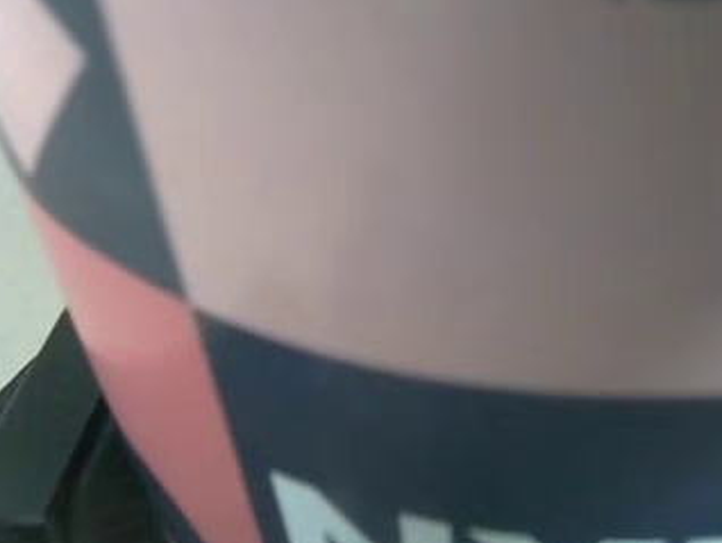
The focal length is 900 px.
Query: Along the viewing direction, how far away is the tube at [523, 126]? Answer in centimetres. Reply in plain English.
Result: Roughly 3.9 cm from the viewpoint.
Query: Need depth of point [164, 35] from the camera. Answer in centimetres. Reply in plain English.
Result: Roughly 4.3 cm from the viewpoint.
Query: how much further is point [112, 416] than point [357, 123] from the cam
Answer in centimetres. Reply in plain English.
Result: 2.1 cm.
Query: Tell me the distance between point [62, 378] and the tube at [523, 126]. Answer in centimetres. Reply in plain English.
Result: That's roughly 4.2 cm.
